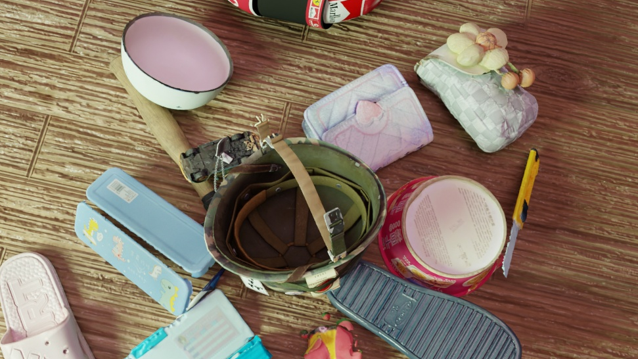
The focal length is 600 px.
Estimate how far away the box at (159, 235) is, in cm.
78.0
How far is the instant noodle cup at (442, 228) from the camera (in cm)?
81.8
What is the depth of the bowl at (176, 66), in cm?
84.3
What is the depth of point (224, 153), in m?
0.789
